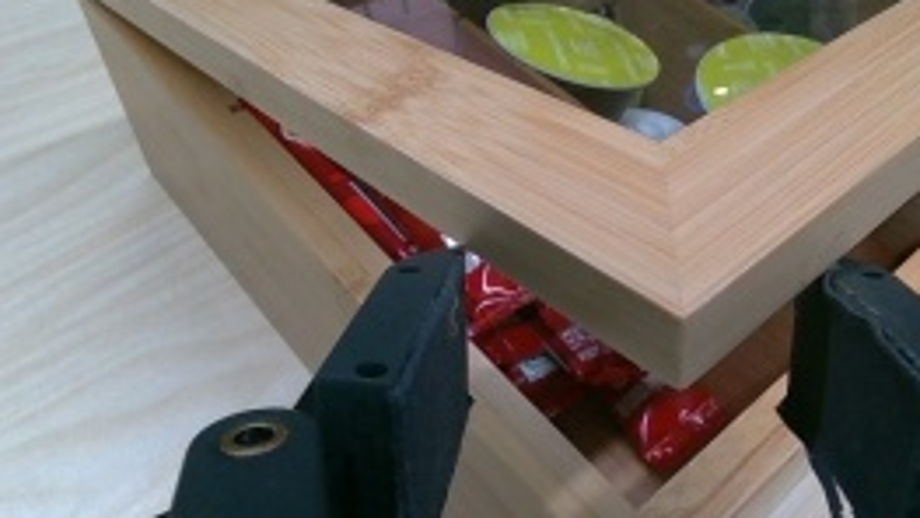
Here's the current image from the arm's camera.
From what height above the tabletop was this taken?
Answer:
Around 7.8 in
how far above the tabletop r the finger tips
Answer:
Around 4.3 in
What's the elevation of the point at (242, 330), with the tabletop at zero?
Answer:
Around 0.0 in
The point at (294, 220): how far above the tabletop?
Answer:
Around 2.9 in
